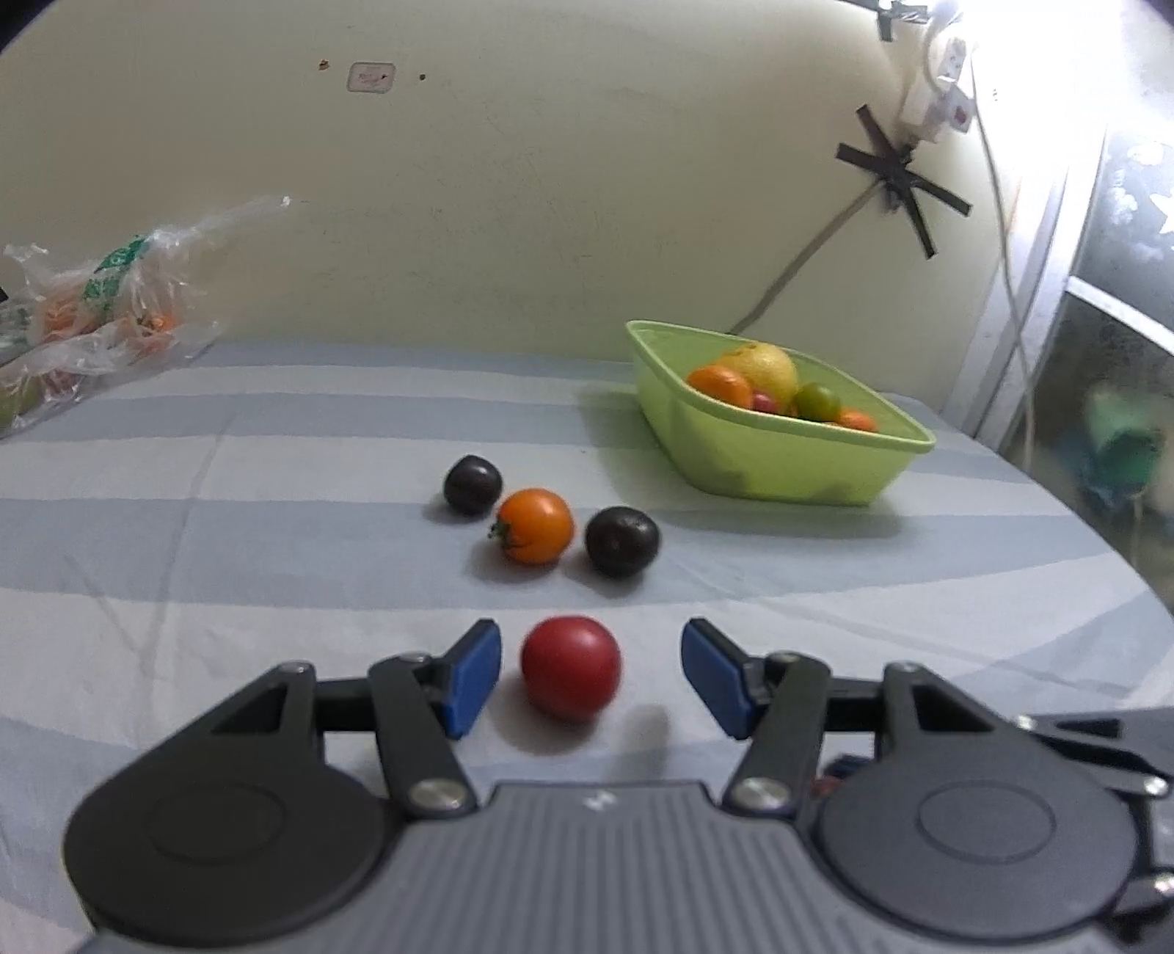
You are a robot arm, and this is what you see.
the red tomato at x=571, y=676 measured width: 1.1 in.
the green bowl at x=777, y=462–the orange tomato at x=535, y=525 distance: 5.3 in.
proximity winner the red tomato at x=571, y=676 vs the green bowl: The red tomato.
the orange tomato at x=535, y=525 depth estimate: 7.8 in.
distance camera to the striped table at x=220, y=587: 6.3 in.
